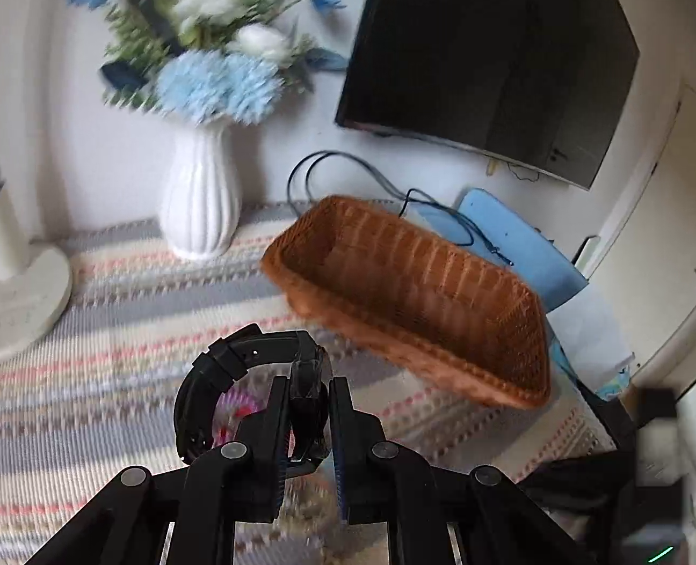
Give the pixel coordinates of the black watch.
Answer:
(233, 377)

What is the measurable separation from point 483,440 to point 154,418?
0.943ft

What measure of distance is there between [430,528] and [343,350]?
257 mm

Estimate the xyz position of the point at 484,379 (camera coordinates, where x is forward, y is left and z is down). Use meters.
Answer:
(0.243, -0.111, 0.076)

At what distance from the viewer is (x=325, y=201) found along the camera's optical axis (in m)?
0.377

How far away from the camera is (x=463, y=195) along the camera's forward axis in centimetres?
68.8

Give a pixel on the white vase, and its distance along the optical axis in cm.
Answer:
(201,200), 28.6 cm

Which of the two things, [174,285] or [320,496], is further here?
[174,285]

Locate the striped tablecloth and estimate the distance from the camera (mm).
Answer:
[105,307], 257 mm

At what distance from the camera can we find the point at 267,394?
0.829 feet

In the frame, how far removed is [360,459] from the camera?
79mm

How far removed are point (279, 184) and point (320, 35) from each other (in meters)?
0.219

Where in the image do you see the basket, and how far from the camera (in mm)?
(427,303), 377 mm

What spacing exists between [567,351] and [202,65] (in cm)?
49.3

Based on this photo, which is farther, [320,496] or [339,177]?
[339,177]

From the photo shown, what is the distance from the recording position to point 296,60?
32.3 cm

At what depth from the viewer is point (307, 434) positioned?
0.112 m

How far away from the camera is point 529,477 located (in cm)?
17.1

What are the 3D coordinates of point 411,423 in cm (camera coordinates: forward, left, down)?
(26.9, -5.8, 12.3)

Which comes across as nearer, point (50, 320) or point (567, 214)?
point (50, 320)

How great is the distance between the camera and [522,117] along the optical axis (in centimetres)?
45.2
